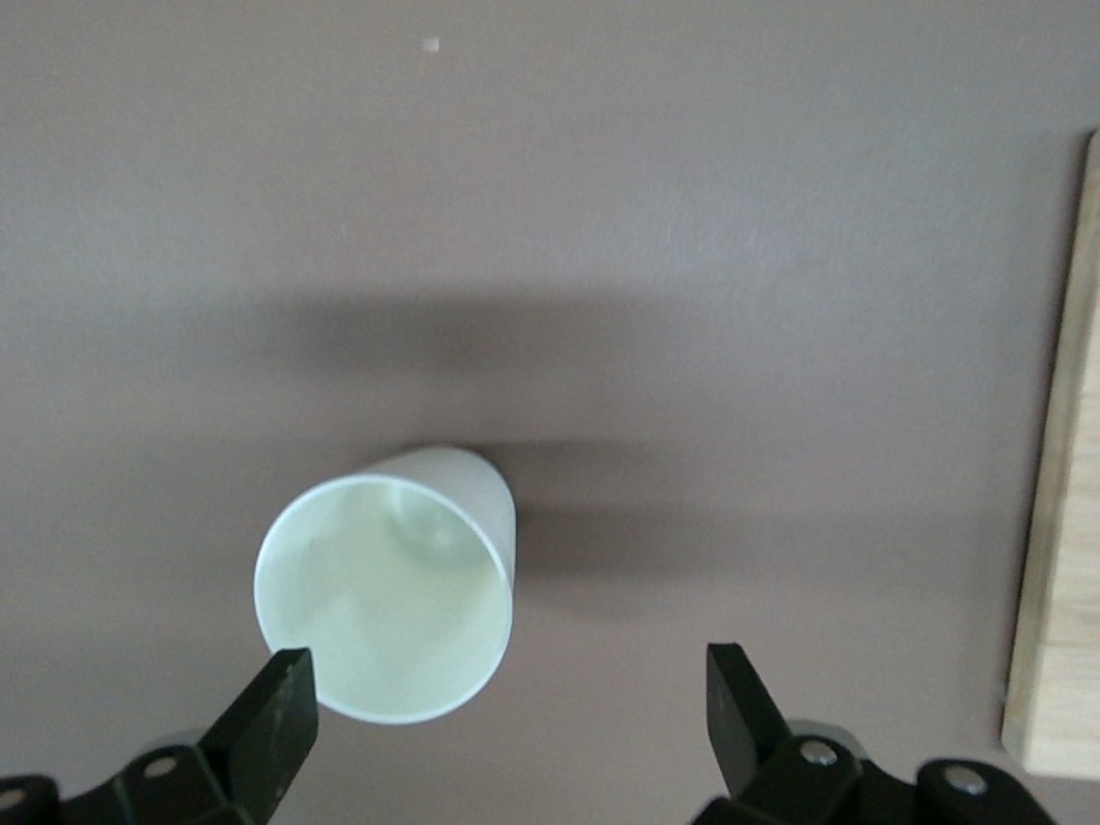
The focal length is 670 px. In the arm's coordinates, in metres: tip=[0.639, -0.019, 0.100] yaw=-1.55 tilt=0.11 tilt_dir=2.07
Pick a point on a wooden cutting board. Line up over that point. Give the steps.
Wooden cutting board: pixel (1052, 714)
Spot straight below the gripper: (549, 522)
Offset right in the image: about 0.190 m
Offset up in the image: about -0.068 m
Image right, in the arm's axes = (cos(yaw), sin(yaw)) = (cos(-1.55), sin(-1.55)) = (0.021, -1.000)
Image up, in the arm's axes = (-sin(yaw), cos(yaw)) = (1.000, 0.021)
Move = offset right * image right + offset up * image up = 0.190 * (0.021, -1.000) + (-0.068) * (1.000, 0.021) = (-0.064, -0.191) m
Target = tip + move = (0.639, -0.019) + (-0.064, -0.191) = (0.575, -0.210) m
Length of the move = sqrt((-0.064)^2 + (-0.191)^2) = 0.201 m
Lined up before the move (within 0.02 m)? 0.201 >= 0.02, so no
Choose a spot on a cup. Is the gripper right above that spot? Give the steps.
Cup: pixel (387, 566)
Spot straight below the gripper: (549, 522)
Offset right in the image: about -0.061 m
Offset up in the image: about -0.013 m
Image right, in the arm's axes = (cos(yaw), sin(yaw)) = (cos(-1.55), sin(-1.55)) = (0.021, -1.000)
Image up, in the arm's axes = (-sin(yaw), cos(yaw)) = (1.000, 0.021)
Move = offset right * image right + offset up * image up = -0.061 * (0.021, -1.000) + (-0.013) * (1.000, 0.021) = (-0.014, 0.061) m
Target = tip + move = (0.639, -0.019) + (-0.014, 0.061) = (0.625, 0.042) m
Length of the move = sqrt((-0.014)^2 + 0.061^2) = 0.063 m
Lined up (within 0.02 m)? 0.063 >= 0.02, so no
